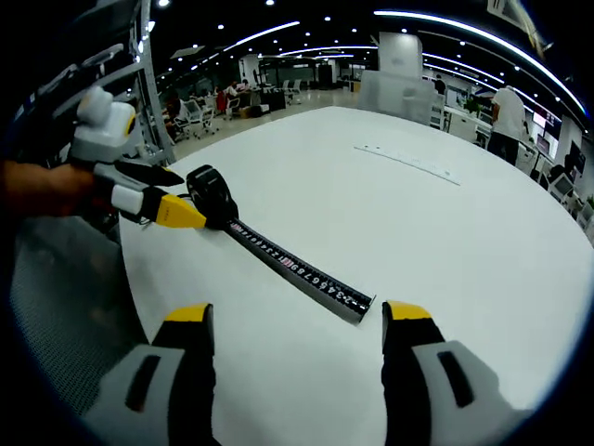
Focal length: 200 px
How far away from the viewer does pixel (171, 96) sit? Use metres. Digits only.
3.126
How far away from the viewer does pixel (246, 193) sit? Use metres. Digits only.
0.350
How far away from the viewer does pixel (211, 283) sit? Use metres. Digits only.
0.211
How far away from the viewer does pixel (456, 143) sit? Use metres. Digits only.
0.603
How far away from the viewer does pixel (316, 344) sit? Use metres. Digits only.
0.158
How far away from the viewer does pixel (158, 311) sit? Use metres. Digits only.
0.178
